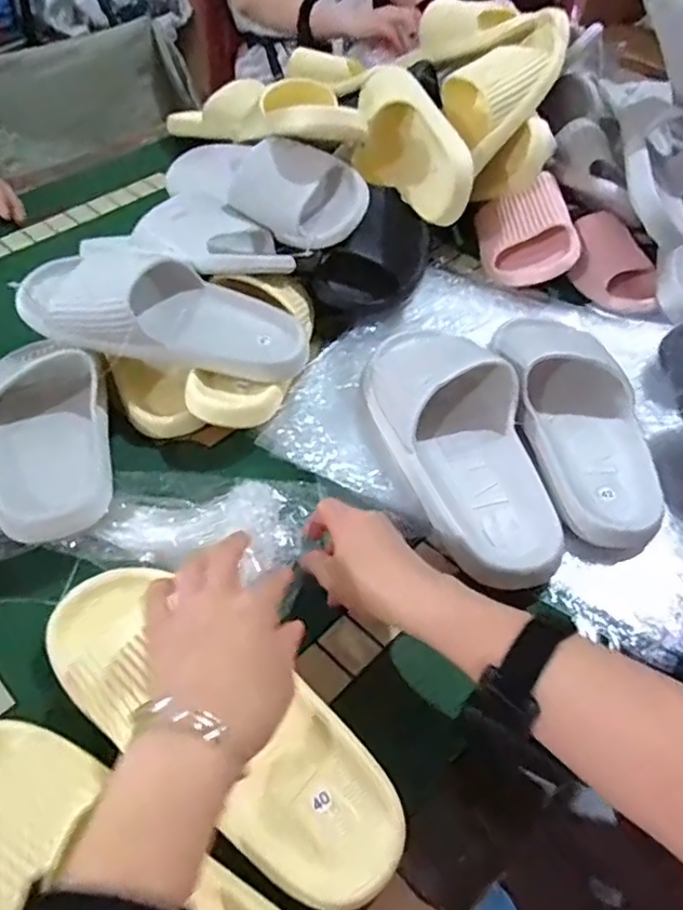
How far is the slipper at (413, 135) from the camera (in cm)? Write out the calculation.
Opposite edges: (360, 90), (460, 217)
True size across the line of sight ~ 17.1 cm
Apparent size = sqrt((460 - 360)**2 + (217 - 90)**2) = 162 px
Focal length ~ 640 px
Depth = focal length * true size / apparent size = 640 * 17.1 / 162 = 67.6 cm
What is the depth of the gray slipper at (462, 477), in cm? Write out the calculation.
Opposite edges: (425, 332), (503, 590)
True size across the line of sight ~ 22.9 cm
Apparent size = sqrt((503 - 425)**2 + (590 - 332)**2) = 270 px
Depth = focal length * true size / apparent size = 640 * 22.9 / 270 = 54.3 cm
